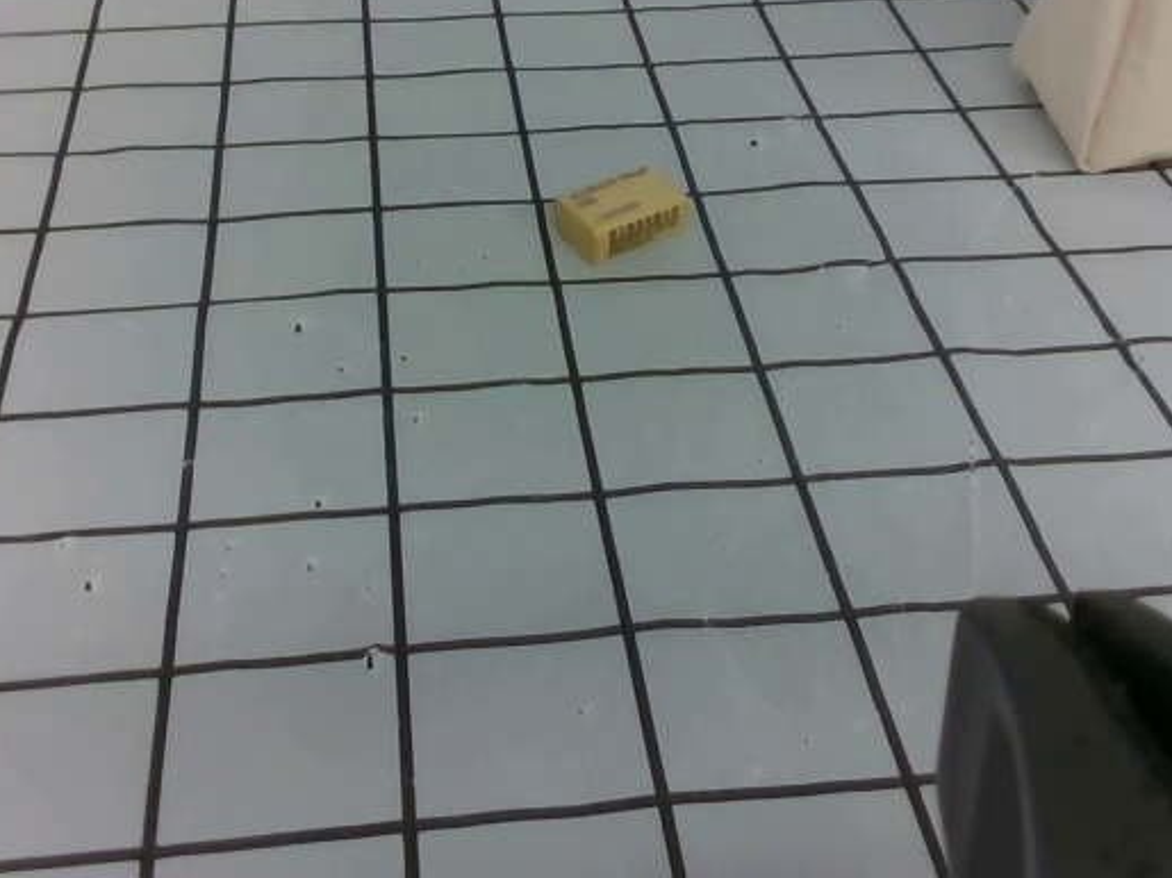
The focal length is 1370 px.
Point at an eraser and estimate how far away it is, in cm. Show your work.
Position in the image: (633, 208)
Edge pixels: (563, 236), (679, 188)
Size in the image = sqrt((679 - 563)^2 + (236 - 188)^2) = 126 px
Real size: about 3.9 cm
Depth = focal length * real size / size in the image = 1370 * 3.9 / 126 = 42.4 cm
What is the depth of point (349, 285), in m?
0.402
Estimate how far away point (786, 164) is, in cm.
45.3
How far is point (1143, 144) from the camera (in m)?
0.440
